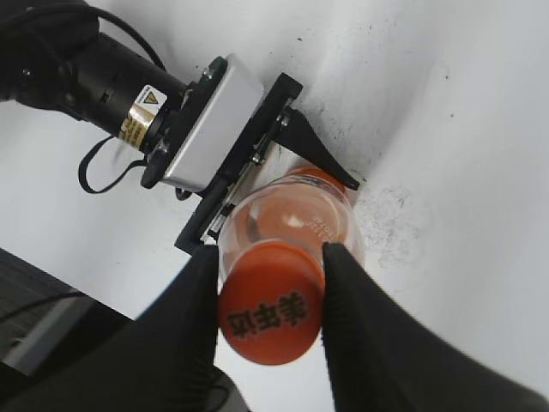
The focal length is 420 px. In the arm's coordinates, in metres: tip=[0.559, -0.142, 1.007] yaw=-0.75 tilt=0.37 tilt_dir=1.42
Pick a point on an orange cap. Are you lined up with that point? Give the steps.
Orange cap: pixel (271, 295)
Where the gripper would land: (272, 278)
Offset right in the image ≈ 0.003 m
Offset up in the image ≈ 0.000 m
Image right, in the arm's axes = (cos(yaw), sin(yaw)) = (cos(-0.75), sin(-0.75)) = (0.732, -0.682)
Image up, in the arm's axes = (-sin(yaw), cos(yaw)) = (0.682, 0.732)
Move = offset right × image right + offset up × image up = 0.003 × (0.732, -0.682) + 0.000 × (0.682, 0.732) = (0.002, -0.002) m
Goal = tip + move = (0.559, -0.142) + (0.002, -0.002) = (0.561, -0.144) m
Length of the move = √(0.002² + (-0.002)²) = 0.003 m
Lined up (within 0.02 m)? 0.003 < 0.02, so yes
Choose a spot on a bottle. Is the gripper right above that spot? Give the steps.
Bottle: pixel (254, 311)
Where the gripper would land: (272, 278)
Offset right in the image ≈ -0.002 m
Offset up in the image ≈ -0.003 m
Image right, in the arm's axes = (cos(yaw), sin(yaw)) = (cos(-0.75), sin(-0.75)) = (0.732, -0.682)
Image up, in the arm's axes = (-sin(yaw), cos(yaw)) = (0.682, 0.732)
Move = offset right × image right + offset up × image up = -0.002 × (0.732, -0.682) + (-0.003) × (0.682, 0.732) = (-0.004, -0.001) m
Goal = tip + move = (0.559, -0.142) + (-0.004, -0.001) = (0.555, -0.143) m
Length of the move = √((-0.004)² + (-0.001)²) = 0.004 m
Lined up (within 0.02 m)? 0.004 < 0.02, so yes
